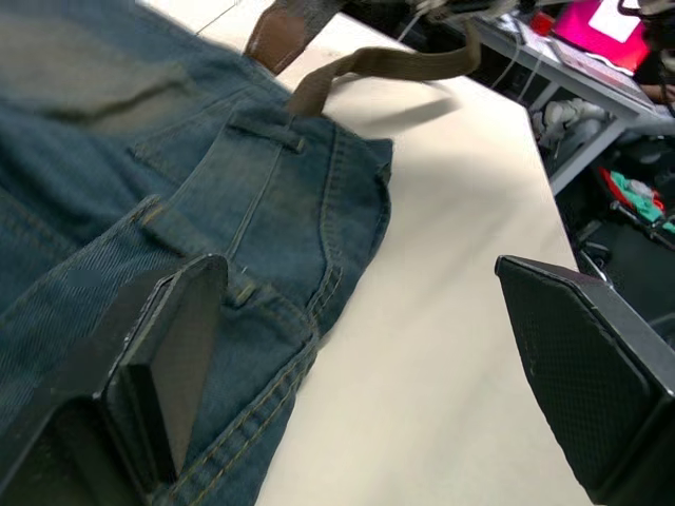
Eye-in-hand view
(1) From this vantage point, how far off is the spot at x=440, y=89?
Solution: About 54.7 centimeters
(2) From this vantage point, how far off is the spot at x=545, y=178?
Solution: About 48.5 centimeters
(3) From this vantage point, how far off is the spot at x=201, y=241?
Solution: About 22.2 centimeters
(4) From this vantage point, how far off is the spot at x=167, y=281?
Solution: About 7.4 centimeters
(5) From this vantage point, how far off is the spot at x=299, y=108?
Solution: About 35.9 centimeters
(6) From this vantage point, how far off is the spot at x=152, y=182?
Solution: About 24.1 centimeters
